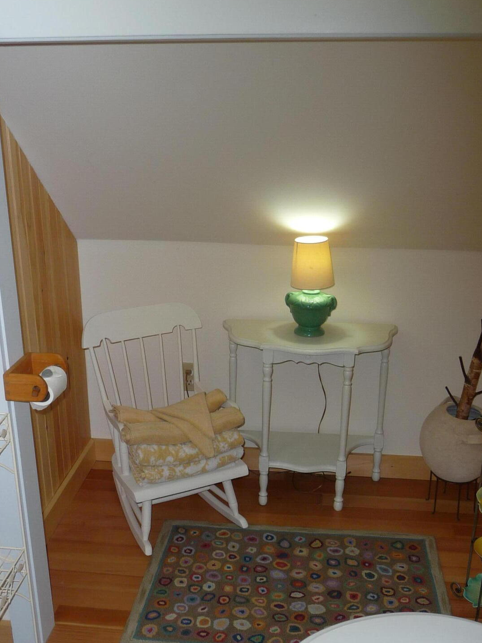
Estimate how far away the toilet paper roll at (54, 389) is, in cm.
174.2
